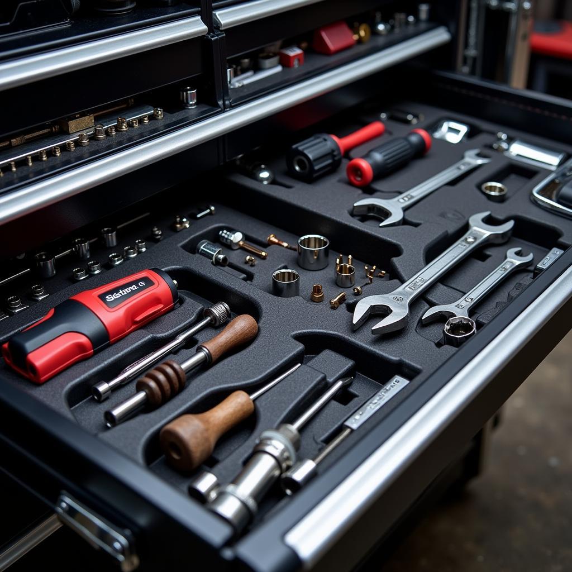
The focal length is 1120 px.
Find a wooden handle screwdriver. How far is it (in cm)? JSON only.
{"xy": [177, 372], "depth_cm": 106.5}
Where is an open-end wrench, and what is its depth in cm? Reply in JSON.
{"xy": [428, 276], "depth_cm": 122.7}
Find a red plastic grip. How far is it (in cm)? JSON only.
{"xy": [360, 137], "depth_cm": 149.6}
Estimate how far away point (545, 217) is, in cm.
134.0
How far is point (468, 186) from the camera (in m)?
1.412
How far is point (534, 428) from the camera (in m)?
1.911
